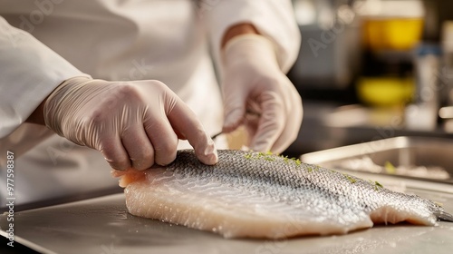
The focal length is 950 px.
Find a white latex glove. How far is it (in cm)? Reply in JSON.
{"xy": [127, 121], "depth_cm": 90.1}
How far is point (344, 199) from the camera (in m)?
0.920
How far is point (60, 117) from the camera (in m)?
0.950
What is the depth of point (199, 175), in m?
0.944
